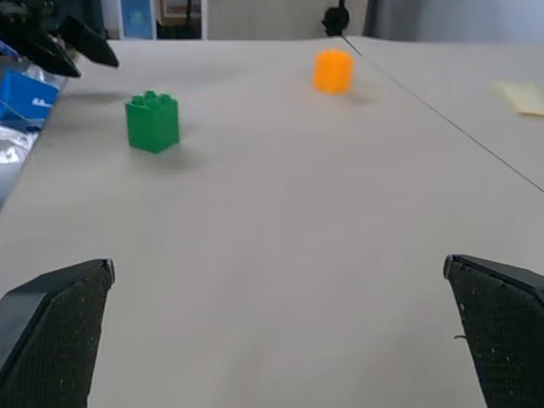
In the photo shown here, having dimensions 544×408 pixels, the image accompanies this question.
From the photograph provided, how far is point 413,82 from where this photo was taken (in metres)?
0.62

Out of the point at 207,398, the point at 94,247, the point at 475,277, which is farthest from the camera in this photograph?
the point at 94,247

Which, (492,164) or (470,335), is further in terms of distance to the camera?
(492,164)

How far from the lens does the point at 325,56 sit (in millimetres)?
566

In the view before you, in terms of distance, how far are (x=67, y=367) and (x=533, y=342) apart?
7.3 centimetres

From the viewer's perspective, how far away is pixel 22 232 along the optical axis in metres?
0.30

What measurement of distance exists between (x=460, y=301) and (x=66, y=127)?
0.41m

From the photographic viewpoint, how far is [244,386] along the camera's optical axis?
0.686 ft

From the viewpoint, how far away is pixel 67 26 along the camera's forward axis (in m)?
0.51

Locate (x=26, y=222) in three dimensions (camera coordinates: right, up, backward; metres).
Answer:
(-0.158, -0.012, -0.310)

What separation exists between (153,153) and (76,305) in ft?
1.10

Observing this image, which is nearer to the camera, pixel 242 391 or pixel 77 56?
pixel 242 391

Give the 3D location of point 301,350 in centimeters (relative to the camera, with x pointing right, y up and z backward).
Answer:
(1.4, -6.9, -22.9)

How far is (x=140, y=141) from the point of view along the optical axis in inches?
15.83

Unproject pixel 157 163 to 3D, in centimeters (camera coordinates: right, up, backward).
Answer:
(-9.1, 3.2, -39.0)

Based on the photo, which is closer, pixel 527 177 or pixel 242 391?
pixel 242 391

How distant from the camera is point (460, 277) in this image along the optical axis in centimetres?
10.2

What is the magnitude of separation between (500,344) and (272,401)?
0.14m

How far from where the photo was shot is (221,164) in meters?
0.40

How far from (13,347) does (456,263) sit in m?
0.09

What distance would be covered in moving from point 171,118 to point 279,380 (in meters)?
0.26

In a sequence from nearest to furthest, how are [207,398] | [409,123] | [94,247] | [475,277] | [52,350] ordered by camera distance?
[52,350] → [475,277] → [207,398] → [94,247] → [409,123]

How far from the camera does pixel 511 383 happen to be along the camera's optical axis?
79mm
